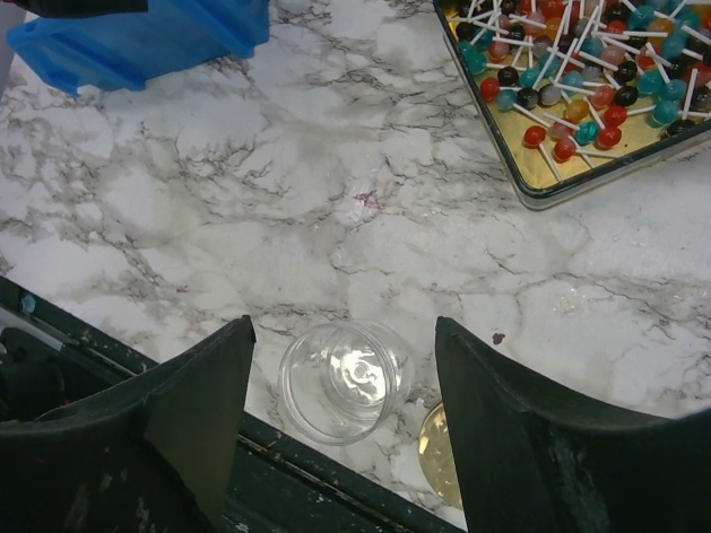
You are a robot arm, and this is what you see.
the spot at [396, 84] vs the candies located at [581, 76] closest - the candies located at [581, 76]
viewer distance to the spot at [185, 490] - 9.3 cm
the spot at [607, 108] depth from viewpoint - 29.8 cm
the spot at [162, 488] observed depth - 8.2 cm
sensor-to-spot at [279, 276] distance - 38.8 cm
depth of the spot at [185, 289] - 42.4 cm
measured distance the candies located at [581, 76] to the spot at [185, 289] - 37.2 cm
